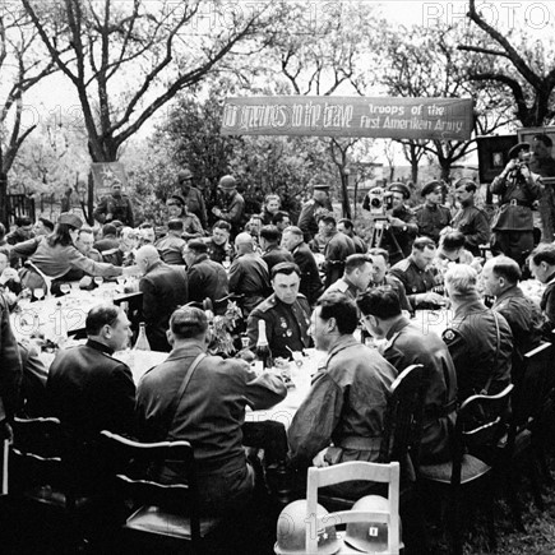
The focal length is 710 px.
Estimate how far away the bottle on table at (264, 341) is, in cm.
479.3
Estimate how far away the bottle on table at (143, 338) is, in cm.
517.4
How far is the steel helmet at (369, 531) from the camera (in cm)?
317.8
